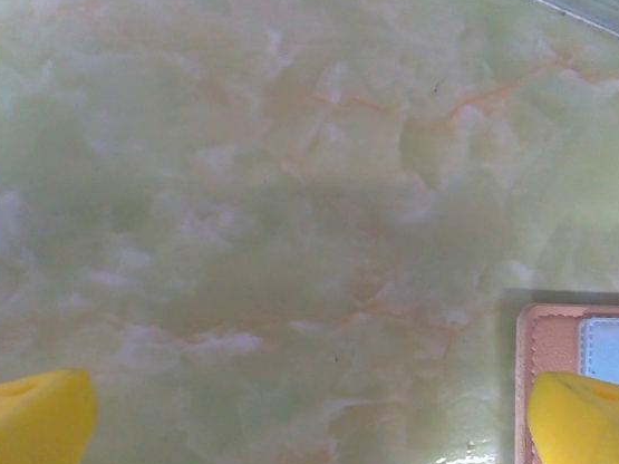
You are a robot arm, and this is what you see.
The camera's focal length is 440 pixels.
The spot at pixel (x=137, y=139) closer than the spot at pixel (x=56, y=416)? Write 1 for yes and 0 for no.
0
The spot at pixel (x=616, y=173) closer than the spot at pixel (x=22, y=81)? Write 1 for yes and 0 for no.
0
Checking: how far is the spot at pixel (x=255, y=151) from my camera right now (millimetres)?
approximately 117 millimetres
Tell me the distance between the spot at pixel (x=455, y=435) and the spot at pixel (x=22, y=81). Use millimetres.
approximately 147 millimetres
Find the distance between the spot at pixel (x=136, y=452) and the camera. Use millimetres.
approximately 108 millimetres
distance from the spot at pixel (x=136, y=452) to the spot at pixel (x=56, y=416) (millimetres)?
approximately 35 millimetres
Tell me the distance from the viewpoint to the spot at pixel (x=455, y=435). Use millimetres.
approximately 119 millimetres
